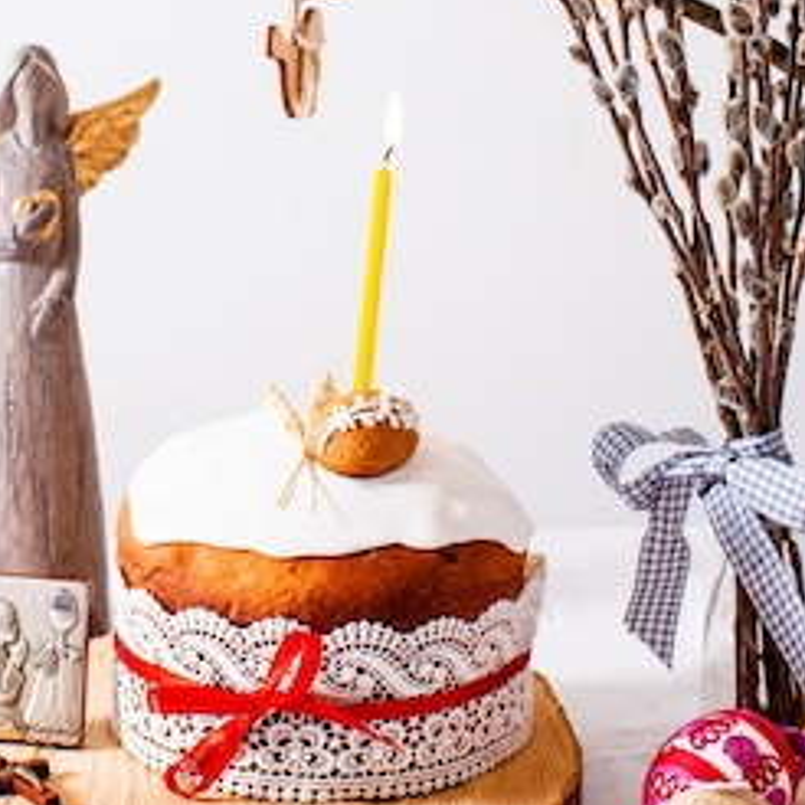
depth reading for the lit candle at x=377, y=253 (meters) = 1.3
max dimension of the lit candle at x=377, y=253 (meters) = 0.1
